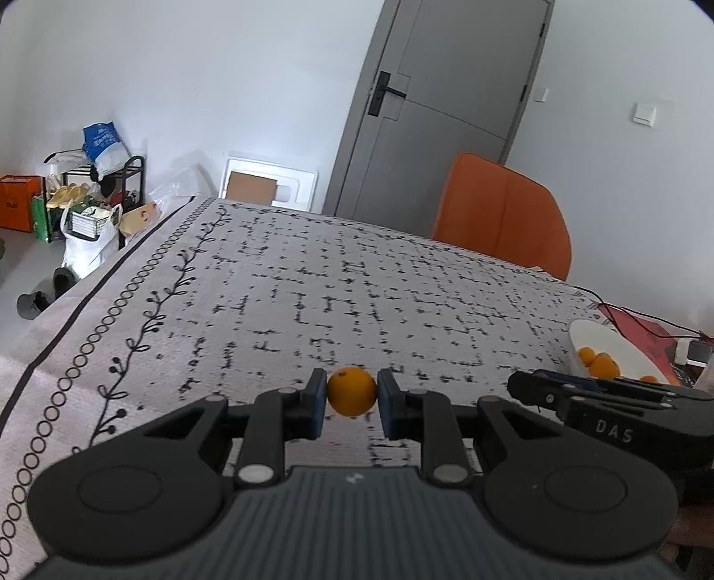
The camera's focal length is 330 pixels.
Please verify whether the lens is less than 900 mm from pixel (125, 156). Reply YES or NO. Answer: NO
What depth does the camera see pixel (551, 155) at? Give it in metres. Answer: 1.237
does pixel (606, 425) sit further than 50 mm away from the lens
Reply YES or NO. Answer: YES
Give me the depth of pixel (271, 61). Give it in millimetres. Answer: 1236
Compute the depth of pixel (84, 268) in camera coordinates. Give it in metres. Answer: 1.167
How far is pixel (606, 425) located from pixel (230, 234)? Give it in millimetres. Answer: 367
